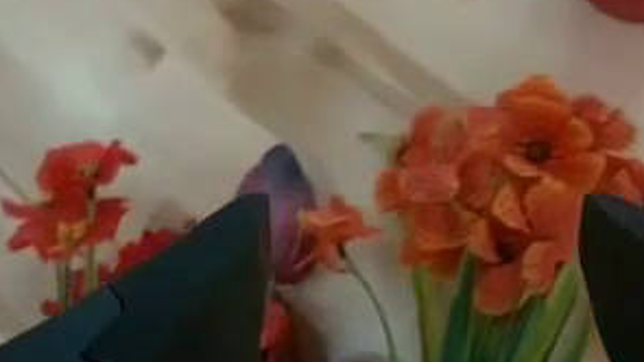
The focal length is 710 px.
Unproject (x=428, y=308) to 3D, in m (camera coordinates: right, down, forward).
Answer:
(0.035, 0.040, 0.229)

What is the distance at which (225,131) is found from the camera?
290 millimetres

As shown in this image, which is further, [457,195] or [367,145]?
[367,145]

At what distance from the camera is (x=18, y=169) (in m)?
0.316

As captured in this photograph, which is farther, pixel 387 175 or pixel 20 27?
pixel 20 27

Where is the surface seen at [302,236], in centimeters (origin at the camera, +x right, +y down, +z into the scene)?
(-0.6, 1.8, 24.5)

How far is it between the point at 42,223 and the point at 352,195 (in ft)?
0.351

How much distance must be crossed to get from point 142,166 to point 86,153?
51 mm

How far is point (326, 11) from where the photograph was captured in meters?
0.286

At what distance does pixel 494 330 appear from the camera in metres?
0.213

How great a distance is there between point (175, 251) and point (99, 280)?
0.198m

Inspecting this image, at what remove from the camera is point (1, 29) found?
0.334 m

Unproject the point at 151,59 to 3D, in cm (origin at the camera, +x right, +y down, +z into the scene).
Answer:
(-7.3, -5.3, 30.6)

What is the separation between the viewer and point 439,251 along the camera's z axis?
21.8cm

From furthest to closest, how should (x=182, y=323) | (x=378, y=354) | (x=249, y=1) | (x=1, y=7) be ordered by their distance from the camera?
(x=1, y=7), (x=249, y=1), (x=378, y=354), (x=182, y=323)

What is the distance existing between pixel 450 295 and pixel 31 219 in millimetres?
141

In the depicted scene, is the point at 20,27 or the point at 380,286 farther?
the point at 20,27

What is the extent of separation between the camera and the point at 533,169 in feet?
0.642

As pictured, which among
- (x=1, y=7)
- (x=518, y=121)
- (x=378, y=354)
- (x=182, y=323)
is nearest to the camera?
(x=182, y=323)

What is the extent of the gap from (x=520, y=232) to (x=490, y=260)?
0.012m

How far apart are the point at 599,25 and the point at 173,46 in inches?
6.86

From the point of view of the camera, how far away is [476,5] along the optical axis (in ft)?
0.875

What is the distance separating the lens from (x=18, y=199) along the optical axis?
31.4cm
